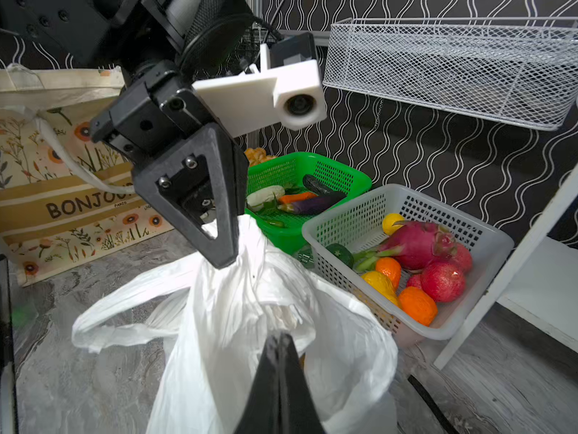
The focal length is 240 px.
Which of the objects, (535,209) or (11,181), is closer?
(11,181)

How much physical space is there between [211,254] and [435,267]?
1.278ft

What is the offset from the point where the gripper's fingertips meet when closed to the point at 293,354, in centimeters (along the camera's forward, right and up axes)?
(-1.4, 0.7, 0.5)

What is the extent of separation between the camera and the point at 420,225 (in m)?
0.449

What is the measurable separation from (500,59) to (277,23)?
613 mm

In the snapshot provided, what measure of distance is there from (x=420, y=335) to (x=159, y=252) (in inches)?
19.39

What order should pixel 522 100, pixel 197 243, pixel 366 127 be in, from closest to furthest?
pixel 197 243
pixel 522 100
pixel 366 127

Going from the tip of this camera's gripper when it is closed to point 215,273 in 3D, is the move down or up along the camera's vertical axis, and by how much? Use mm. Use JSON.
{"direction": "up", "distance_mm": 18}

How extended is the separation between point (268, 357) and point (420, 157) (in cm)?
61.9

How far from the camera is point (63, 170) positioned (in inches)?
14.95

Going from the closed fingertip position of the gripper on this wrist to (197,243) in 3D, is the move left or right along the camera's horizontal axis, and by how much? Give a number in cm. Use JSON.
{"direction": "left", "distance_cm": 4.9}

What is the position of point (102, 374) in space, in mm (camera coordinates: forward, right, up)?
(324, -255, -200)

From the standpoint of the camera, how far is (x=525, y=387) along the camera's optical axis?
0.374 metres

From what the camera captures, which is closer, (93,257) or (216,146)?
(216,146)

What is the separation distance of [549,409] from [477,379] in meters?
0.084

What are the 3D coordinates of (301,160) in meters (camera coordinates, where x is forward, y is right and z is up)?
(0.770, 0.036, 0.171)

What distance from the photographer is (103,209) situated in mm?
449

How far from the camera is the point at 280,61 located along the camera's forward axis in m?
0.152

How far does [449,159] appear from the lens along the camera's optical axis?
0.543 metres

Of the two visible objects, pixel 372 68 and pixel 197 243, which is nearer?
pixel 197 243

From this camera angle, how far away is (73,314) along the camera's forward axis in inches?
15.05

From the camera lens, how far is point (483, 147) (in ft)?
1.631

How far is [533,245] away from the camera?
25.0cm

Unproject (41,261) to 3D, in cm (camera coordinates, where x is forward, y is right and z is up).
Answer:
(42.4, -45.2, -7.6)

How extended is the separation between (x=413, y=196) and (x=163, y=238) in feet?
1.967

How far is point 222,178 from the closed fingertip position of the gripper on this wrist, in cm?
9.1

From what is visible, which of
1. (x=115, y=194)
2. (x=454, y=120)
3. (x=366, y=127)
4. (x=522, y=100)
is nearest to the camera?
(x=522, y=100)
